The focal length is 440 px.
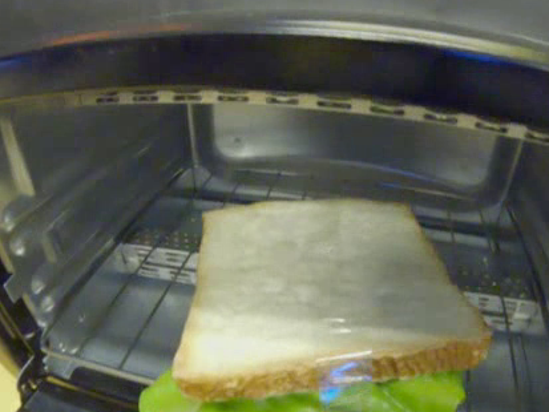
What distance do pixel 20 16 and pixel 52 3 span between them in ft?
0.170

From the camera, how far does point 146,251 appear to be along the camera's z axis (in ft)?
0.824

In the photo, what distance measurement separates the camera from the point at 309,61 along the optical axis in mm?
80

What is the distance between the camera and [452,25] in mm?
445

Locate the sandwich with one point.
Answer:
(321, 330)

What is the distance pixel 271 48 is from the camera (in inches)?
3.14

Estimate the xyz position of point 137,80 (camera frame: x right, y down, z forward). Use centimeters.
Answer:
(-3.1, -3.3, 9.1)

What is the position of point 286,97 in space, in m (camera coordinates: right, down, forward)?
(0.002, -0.026, 0.086)

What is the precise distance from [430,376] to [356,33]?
12.4 centimetres

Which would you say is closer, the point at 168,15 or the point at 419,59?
the point at 419,59

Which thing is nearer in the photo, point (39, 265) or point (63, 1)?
point (39, 265)

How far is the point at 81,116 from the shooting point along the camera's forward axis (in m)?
0.205

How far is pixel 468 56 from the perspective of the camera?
70mm

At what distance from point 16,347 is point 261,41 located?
0.194 meters

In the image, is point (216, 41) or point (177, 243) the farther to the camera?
point (177, 243)

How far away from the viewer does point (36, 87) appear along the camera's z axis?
9.7cm

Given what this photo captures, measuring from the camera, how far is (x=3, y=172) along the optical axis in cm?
15.2

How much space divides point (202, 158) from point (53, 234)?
170 millimetres
